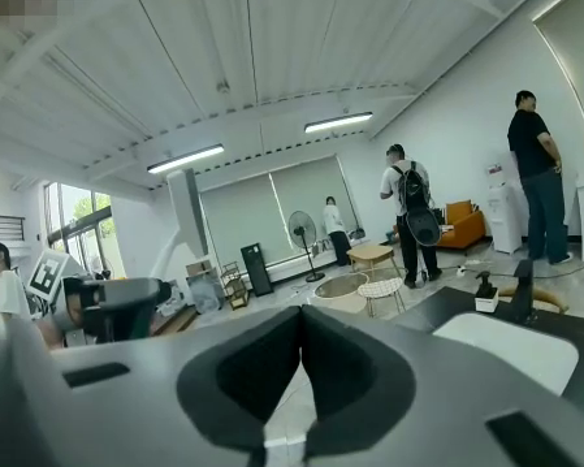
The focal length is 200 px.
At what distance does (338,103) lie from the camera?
93.11 inches

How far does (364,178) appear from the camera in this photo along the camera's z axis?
172.47 inches

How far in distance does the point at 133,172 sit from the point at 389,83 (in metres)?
4.578

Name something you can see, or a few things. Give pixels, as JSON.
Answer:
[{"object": "basin", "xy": [509, 354]}]

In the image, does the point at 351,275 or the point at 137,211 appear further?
the point at 137,211

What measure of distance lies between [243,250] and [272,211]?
112.0cm

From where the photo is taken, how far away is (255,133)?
3.016 meters

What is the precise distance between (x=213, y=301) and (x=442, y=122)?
5.113 m

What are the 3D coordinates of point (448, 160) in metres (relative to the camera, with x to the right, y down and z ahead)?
(2.563, -1.145, 2.540)

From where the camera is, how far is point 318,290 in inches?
83.44

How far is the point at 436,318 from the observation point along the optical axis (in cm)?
59.6

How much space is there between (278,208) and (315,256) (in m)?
1.338

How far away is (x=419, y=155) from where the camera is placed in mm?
3096

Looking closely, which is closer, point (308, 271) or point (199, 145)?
point (199, 145)

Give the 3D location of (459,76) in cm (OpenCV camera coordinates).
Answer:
(236.2, -215.8, 168.5)

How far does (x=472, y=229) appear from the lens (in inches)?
87.65

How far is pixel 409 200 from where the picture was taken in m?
1.889
